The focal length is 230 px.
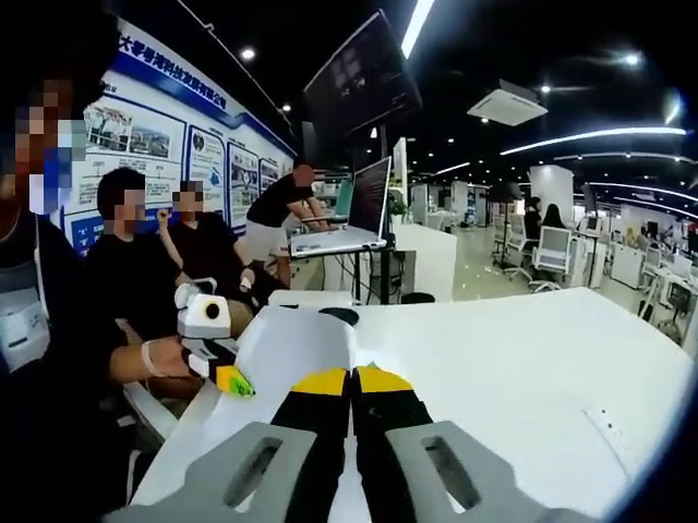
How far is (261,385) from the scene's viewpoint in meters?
0.21

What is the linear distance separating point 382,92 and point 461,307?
0.63 meters

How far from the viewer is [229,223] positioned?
7.858ft

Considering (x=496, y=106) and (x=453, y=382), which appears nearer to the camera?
(x=453, y=382)

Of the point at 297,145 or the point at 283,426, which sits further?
the point at 297,145

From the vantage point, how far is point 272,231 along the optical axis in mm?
1999

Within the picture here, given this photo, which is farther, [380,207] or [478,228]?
[478,228]

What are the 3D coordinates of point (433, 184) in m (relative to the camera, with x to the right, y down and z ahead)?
(1.841, -1.774, 4.632)

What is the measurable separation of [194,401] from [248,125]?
338.3 centimetres

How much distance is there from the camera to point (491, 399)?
0.24 m

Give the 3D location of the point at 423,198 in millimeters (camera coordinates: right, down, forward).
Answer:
(1155, -1038, 3385)

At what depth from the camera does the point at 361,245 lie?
2.042ft

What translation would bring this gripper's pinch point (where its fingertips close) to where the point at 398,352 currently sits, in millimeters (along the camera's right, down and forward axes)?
(74, 100, 251)

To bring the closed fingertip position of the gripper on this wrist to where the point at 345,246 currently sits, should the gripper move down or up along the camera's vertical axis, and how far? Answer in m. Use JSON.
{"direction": "up", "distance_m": 0.104}

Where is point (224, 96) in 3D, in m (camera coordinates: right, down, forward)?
(-1.452, -1.939, 1.801)

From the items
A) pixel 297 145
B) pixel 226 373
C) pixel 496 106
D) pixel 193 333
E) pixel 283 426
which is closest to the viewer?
pixel 283 426

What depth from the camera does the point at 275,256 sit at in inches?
84.62

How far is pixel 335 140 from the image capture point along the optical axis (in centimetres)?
80.7

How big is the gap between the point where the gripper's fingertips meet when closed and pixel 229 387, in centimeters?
18.1

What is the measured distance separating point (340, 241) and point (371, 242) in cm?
10.1

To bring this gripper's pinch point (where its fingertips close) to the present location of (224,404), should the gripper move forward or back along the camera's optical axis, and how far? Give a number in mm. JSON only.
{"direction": "forward", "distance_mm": 74}

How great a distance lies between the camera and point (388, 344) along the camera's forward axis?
1.327 feet

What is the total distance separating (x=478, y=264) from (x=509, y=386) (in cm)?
410.0

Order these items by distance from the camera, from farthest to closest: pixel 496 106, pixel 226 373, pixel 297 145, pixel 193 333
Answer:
pixel 297 145
pixel 496 106
pixel 193 333
pixel 226 373

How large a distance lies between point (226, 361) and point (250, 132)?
338.7 centimetres

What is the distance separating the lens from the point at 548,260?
1929 mm

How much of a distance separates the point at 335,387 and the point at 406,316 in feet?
1.46
